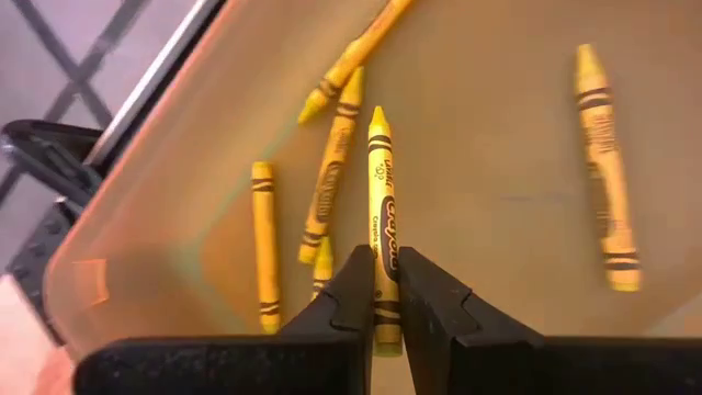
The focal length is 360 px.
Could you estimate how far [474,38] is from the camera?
0.146m

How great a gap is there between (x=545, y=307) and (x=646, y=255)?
1.62 inches

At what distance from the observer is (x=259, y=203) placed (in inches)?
6.61

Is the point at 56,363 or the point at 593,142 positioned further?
the point at 56,363

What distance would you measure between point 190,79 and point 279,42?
3.7cm

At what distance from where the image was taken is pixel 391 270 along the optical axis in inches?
3.68

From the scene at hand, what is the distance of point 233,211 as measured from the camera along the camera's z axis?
177 mm

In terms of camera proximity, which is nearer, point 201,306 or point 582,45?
point 582,45

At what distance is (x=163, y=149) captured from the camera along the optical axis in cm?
13.8

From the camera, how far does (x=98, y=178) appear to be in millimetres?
186

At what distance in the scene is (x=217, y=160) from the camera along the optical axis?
158 millimetres

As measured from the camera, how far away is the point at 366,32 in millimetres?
153

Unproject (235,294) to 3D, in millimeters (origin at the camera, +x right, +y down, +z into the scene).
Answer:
(-60, 47, 180)

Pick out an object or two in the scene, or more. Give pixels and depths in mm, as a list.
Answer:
- yellow crayons (598, 165): 133 mm
- yellow crayon (381, 209): 106 mm

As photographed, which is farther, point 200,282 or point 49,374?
point 49,374

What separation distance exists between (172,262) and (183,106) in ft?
0.269

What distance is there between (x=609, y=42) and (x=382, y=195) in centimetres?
10.9

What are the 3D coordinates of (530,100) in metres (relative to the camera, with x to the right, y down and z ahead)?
(0.071, -0.040, 0.142)
